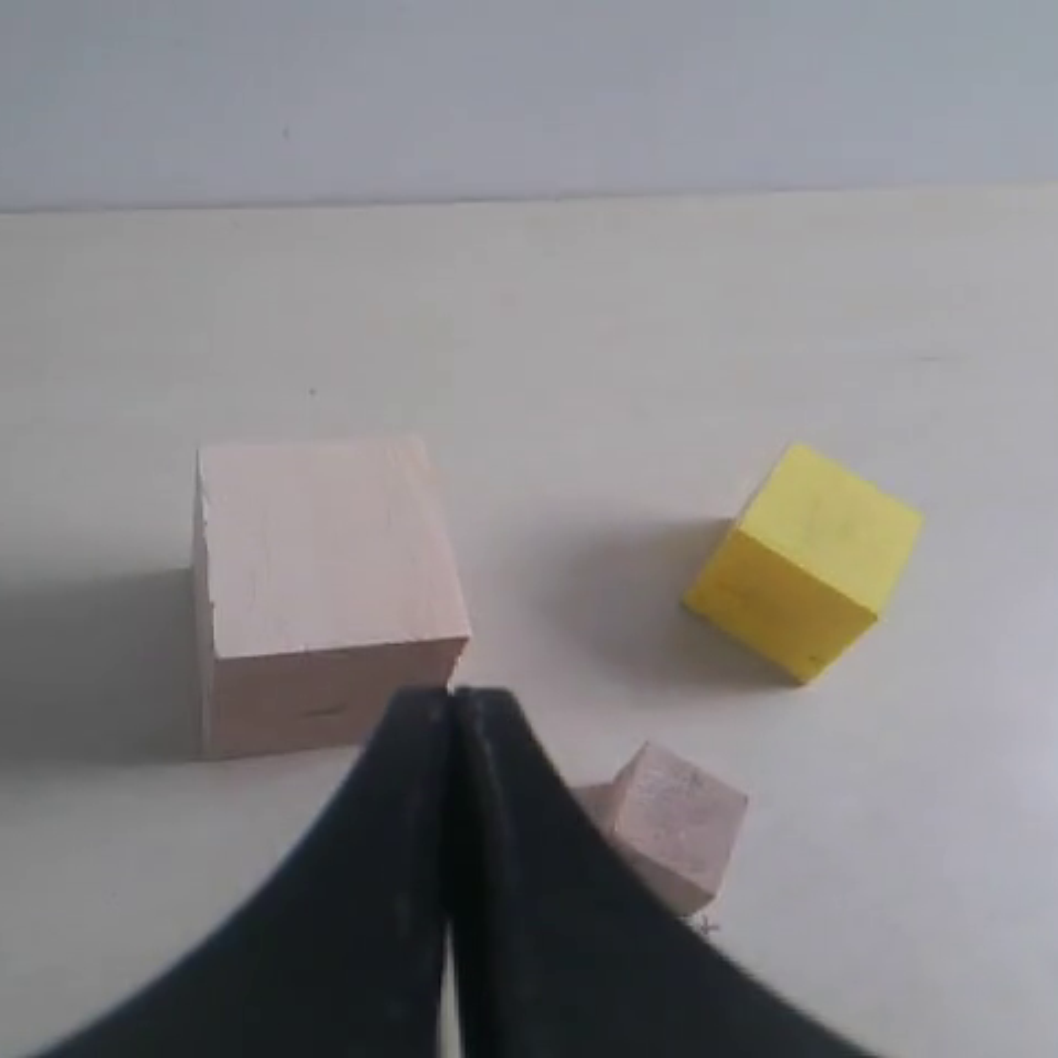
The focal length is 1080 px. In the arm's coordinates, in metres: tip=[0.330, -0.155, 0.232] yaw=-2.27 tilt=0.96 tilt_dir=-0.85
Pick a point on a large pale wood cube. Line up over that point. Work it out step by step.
Large pale wood cube: pixel (329, 600)
Spot straight below the gripper: (276, 1046)
Offset right in the image ≈ -0.001 m
Offset up in the image ≈ 0.116 m
Image right, in the arm's axes = (cos(yaw), sin(yaw)) = (cos(-2.27), sin(-2.27)) = (-0.644, -0.765)
Image up, in the arm's axes = (-sin(yaw), cos(yaw)) = (0.765, -0.644)
Move = offset right * image right + offset up * image up = -0.001 * (-0.644, -0.765) + 0.116 * (0.765, -0.644) = (0.089, -0.074) m
Target = tip + move = (0.330, -0.155) + (0.089, -0.074) = (0.419, -0.229) m
Length of the move = sqrt(0.089^2 + (-0.074)^2) = 0.116 m
Lined up to begin with (within 0.02 m)? 0.116 >= 0.02, so no
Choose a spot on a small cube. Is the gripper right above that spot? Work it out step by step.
Small cube: pixel (671, 816)
Spot straight below the gripper: (276, 1046)
Offset right in the image ≈ 0.119 m
Offset up in the image ≈ 0.066 m
Image right, in the arm's axes = (cos(yaw), sin(yaw)) = (cos(-2.27), sin(-2.27)) = (-0.644, -0.765)
Image up, in the arm's axes = (-sin(yaw), cos(yaw)) = (0.765, -0.644)
Move = offset right * image right + offset up * image up = 0.119 * (-0.644, -0.765) + 0.066 * (0.765, -0.644) = (-0.026, -0.134) m
Target = tip + move = (0.330, -0.155) + (-0.026, -0.134) = (0.304, -0.289) m
Length of the move = sqrt((-0.026)^2 + (-0.134)^2) = 0.136 m
Lined up (within 0.02 m)? 0.136 >= 0.02, so no
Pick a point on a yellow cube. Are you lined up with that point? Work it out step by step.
Yellow cube: pixel (799, 578)
Spot straight below the gripper: (276, 1046)
Offset right in the image ≈ 0.178 m
Offset up in the image ≈ 0.158 m
Image right, in the arm's axes = (cos(yaw), sin(yaw)) = (cos(-2.27), sin(-2.27)) = (-0.644, -0.765)
Image up, in the arm's axes = (-sin(yaw), cos(yaw)) = (0.765, -0.644)
Move = offset right * image right + offset up * image up = 0.178 * (-0.644, -0.765) + 0.158 * (0.765, -0.644) = (0.006, -0.238) m
Target = tip + move = (0.330, -0.155) + (0.006, -0.238) = (0.336, -0.393) m
Length of the move = sqrt(0.006^2 + (-0.238)^2) = 0.238 m
Lined up (within 0.02 m)? 0.238 >= 0.02, so no
